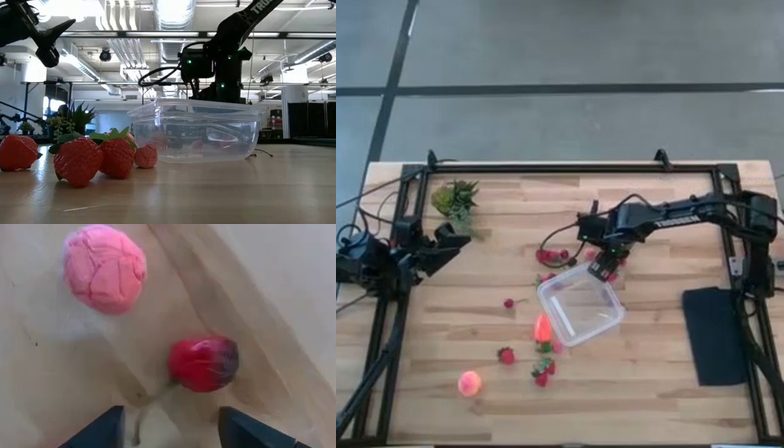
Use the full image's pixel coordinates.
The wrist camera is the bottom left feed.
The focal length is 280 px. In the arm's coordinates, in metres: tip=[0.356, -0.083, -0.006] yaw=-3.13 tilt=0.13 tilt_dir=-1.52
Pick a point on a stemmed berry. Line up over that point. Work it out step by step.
Stemmed berry: pixel (203, 362)
Going straight down, the gripper lands at: (179, 414)
Offset right in the picture ≈ 0.006 m
Offset up in the picture ≈ 0.025 m
Picture right, in the arm's axes = (cos(yaw), sin(yaw)) = (cos(-3.13), sin(-3.13)) = (-1.000, -0.012)
Picture up, in the arm's axes = (-sin(yaw), cos(yaw)) = (0.012, -1.000)
Move = offset right × picture right + offset up × picture up = 0.006 × (-1.000, -0.012) + 0.025 × (0.012, -1.000) = (-0.006, -0.025) m
Target = tip + move = (0.356, -0.083) + (-0.006, -0.025) = (0.350, -0.108) m
Distance to move = √((-0.006)² + (-0.025)²) = 0.026 m
Lined up to begin with (within 0.02 m)? 0.026 ≥ 0.02, so no
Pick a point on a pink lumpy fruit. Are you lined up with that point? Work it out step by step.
Pink lumpy fruit: pixel (106, 278)
Going straight down, the gripper lands at: (179, 414)
Offset right in the picture ≈ -0.023 m
Offset up in the picture ≈ 0.050 m
Picture right, in the arm's axes = (cos(yaw), sin(yaw)) = (cos(-3.13), sin(-3.13)) = (-1.000, -0.012)
Picture up, in the arm's axes = (-sin(yaw), cos(yaw)) = (0.012, -1.000)
Move = offset right × picture right + offset up × picture up = -0.023 × (-1.000, -0.012) + 0.050 × (0.012, -1.000) = (0.024, -0.050) m
Target = tip + move = (0.356, -0.083) + (0.024, -0.050) = (0.380, -0.133) m
Distance to move = √(0.024² + (-0.050)²) = 0.055 m
Lined up (within 0.02 m)? 0.055 ≥ 0.02, so no
